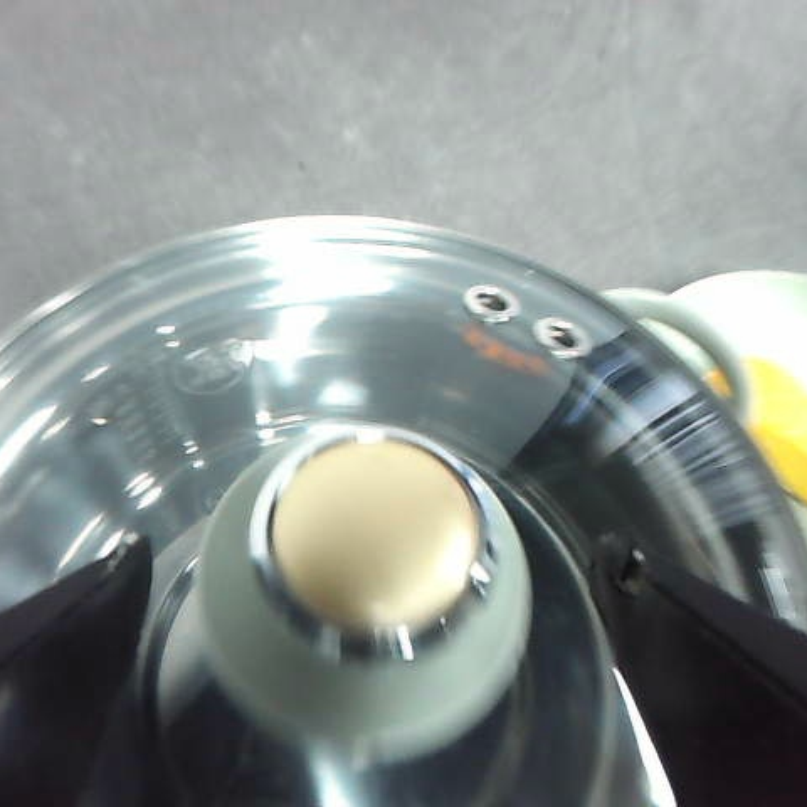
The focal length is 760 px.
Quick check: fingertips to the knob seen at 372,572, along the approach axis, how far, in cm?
The knob seen at 372,572: 0.6 cm.

